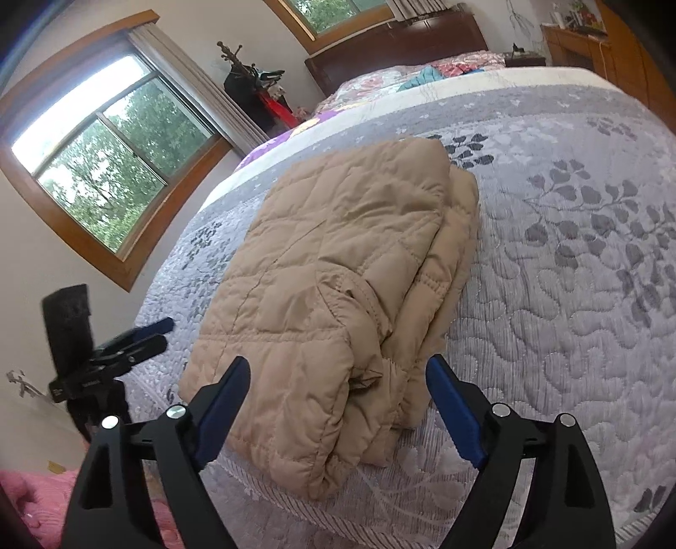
i need the depth for the spot at pixel (242,226)
(Unit: m) Round it. 0.5 m
i need the depth for the spot at pixel (285,129)
(Unit: m) Round it. 2.1 m
i need the depth for the spot at pixel (209,116)
(Unit: m) Round it. 1.6 m
i need the depth for the spot at pixel (168,191)
(Unit: m) Round it. 1.5 m
